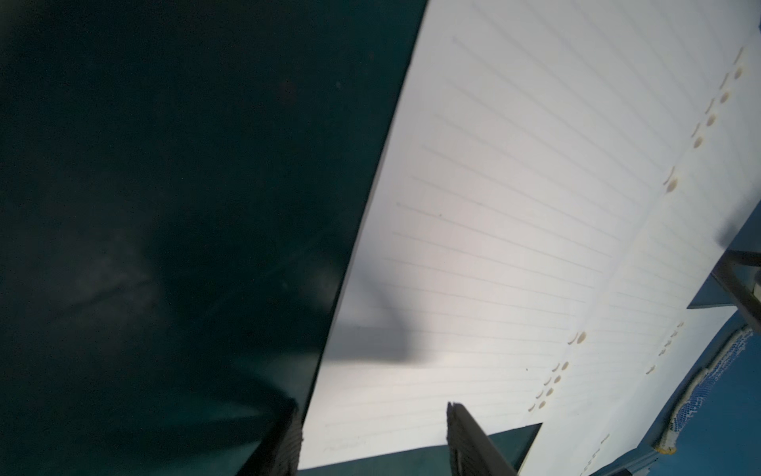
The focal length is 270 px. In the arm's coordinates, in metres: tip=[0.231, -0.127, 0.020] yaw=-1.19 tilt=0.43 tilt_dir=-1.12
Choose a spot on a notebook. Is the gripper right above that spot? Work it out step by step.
Notebook: at (514, 206)
Going straight down, the gripper lands at: (368, 384)
Error right in the picture ≈ 0.058 m
Error up in the picture ≈ 0.059 m
Picture right, in the arm's axes = (cos(yaw), sin(yaw)) = (cos(-1.19), sin(-1.19)) = (0.372, -0.928)
Picture up, in the arm's axes = (-sin(yaw), cos(yaw)) = (0.928, 0.372)
Move = error right * picture right + error up * picture up = 0.058 * (0.372, -0.928) + 0.059 * (0.928, 0.372) = (0.076, -0.032) m
Goal = tip + move = (0.231, -0.127) + (0.076, -0.032) = (0.307, -0.159) m
Distance to move = sqrt(0.076^2 + (-0.032)^2) = 0.082 m
Lined up (within 0.02 m)? 0.082 >= 0.02, so no
